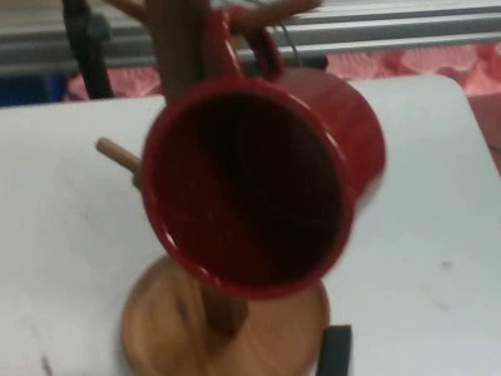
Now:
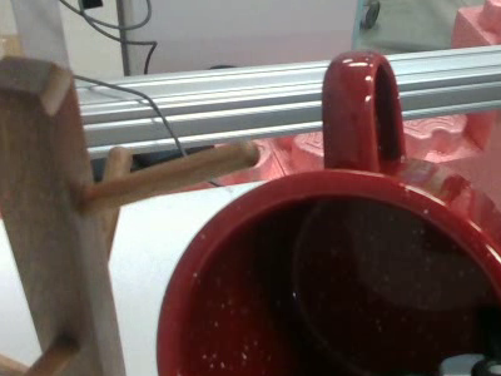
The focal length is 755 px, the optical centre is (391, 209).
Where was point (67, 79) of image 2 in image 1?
out of view
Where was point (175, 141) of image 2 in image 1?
[293, 49]
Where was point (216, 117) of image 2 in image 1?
[328, 29]
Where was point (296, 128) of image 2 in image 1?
[399, 43]
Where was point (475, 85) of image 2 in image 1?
out of view
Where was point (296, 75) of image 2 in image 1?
out of view
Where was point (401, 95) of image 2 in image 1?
[498, 16]
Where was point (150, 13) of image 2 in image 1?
out of view
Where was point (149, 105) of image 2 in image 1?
hidden
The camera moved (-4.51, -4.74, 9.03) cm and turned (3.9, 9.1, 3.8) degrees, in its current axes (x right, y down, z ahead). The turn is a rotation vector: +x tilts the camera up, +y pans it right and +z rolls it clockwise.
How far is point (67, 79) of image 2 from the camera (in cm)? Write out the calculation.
Same point in image 1: out of view, so can't triangulate
Depth by eye ≈ 21.8 cm
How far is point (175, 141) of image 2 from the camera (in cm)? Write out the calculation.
Same point in image 1: (293, 49)
Lens distortion: small
With the camera's turn undone = (293, 49) rotated by (-3.9, -9.1, -3.8) degrees = (160, 108)
Disparity in y = 108 - 141 = -33 px
Pixels from centre = 108 - 209 = -101 px
Depth = (focal length * move down - pixels from centre * move ahead) / disparity = (755 * (-4.74) - (-101) * 9.03) / (-33) = (-3578.7 - (-912.03)) / (-33) = -2666.67 / (-33) = 80.8 cm
